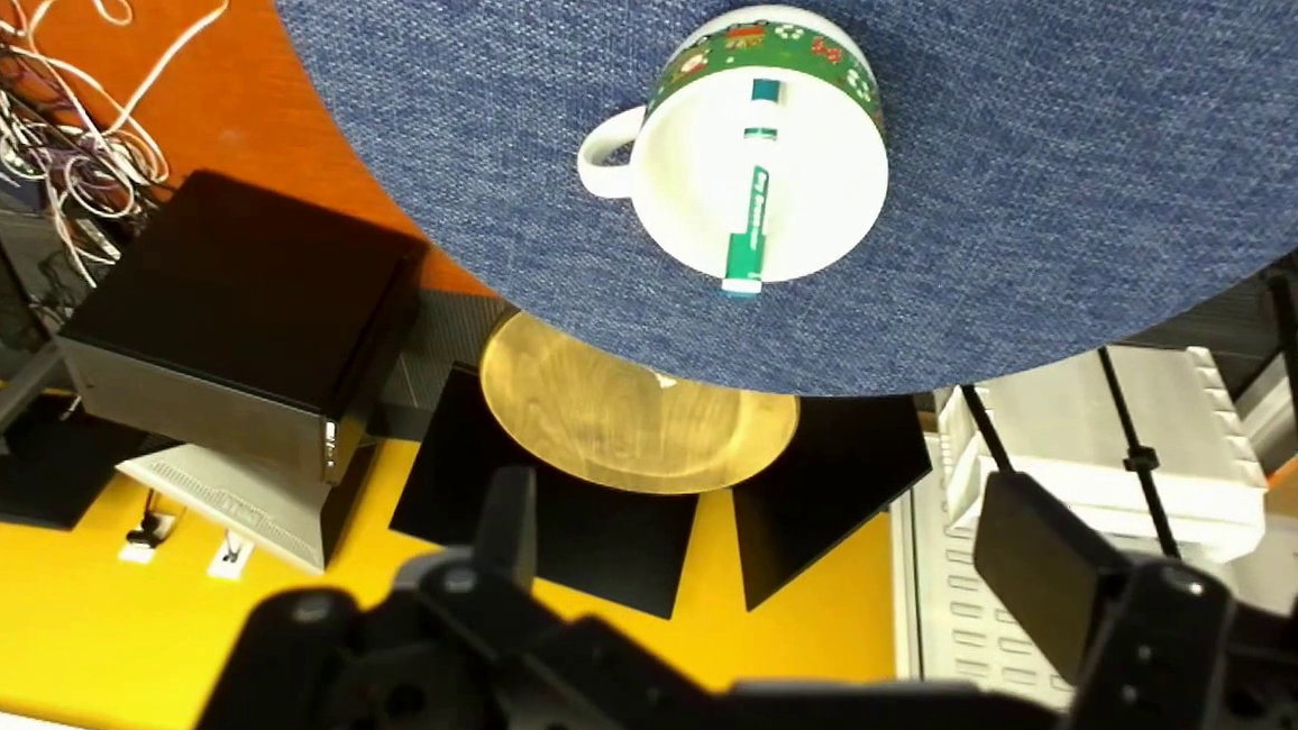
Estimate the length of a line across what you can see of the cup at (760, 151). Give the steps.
Real size ≈ 12.8 cm
Endpoints: (662, 248), (862, 52)
Size in pixels = √((862 − 662)² + (248 − 52)²) = 280 px
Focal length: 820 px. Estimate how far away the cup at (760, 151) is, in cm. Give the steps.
Depth = focal length × real size ÷ size in pixels = 820 × 12.8 ÷ 280 = 37.5 cm
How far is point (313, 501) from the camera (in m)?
1.610
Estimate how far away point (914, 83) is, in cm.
42.8
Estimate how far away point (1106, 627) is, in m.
0.097
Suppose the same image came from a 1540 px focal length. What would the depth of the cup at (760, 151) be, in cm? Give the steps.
Depth = focal length × real size ÷ size in pixels = 1540 × 12.8 ÷ 280 = 70.4 cm
